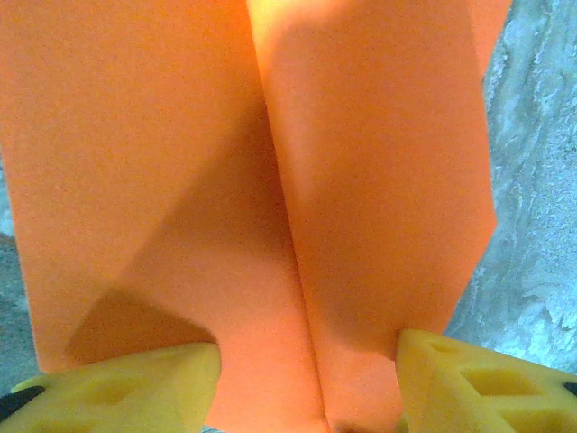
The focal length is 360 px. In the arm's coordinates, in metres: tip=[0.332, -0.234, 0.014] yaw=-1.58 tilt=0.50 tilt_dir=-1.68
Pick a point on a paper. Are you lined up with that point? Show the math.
Paper: at (180, 180)
Spot straight below the gripper: (290, 338)
Offset right in the image ~ -0.021 m
Offset up in the image ~ 0.050 m
Image right, in the arm's axes = (cos(yaw), sin(yaw)) = (cos(-1.58), sin(-1.58)) = (-0.009, -1.000)
Image up, in the arm's axes = (-sin(yaw), cos(yaw)) = (1.000, -0.009)
Move = offset right * image right + offset up * image up = -0.021 * (-0.009, -1.000) + 0.050 * (1.000, -0.009) = (0.050, 0.021) m
New position = tip + move = (0.332, -0.234) + (0.050, 0.021) = (0.382, -0.213) m
Length of the move = sqrt(0.050**2 + 0.021**2) = 0.054 m
Lined up (within 0.02 m)? 0.054 >= 0.02, so no
